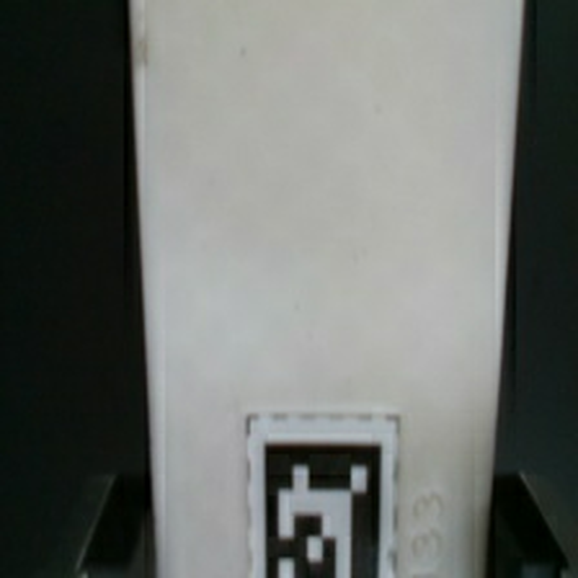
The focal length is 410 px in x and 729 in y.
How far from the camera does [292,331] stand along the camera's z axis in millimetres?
71

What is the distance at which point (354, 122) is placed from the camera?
0.068 metres

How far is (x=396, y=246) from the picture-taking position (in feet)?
0.228

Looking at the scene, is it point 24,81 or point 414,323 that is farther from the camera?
point 24,81

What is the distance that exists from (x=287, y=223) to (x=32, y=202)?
225mm

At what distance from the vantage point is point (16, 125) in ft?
0.761

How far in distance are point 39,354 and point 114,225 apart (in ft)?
0.222

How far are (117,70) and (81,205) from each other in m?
0.049

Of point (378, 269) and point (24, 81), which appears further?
point (24, 81)

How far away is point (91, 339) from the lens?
0.244 m

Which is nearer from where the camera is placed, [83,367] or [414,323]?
[414,323]

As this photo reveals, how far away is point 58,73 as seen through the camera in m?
0.226

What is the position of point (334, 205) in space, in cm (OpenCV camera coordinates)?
(0.7, -0.8, 6.9)

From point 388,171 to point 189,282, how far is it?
0.116 feet

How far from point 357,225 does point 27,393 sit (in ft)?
0.839

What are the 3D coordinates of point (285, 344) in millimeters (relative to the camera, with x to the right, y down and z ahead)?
(-1, 6, 71)

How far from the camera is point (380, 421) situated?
0.236ft

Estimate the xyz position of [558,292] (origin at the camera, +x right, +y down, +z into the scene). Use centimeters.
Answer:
(15.1, 0.3, 23.2)

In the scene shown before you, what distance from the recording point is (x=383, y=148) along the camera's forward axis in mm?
68

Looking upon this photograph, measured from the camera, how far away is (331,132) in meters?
0.068
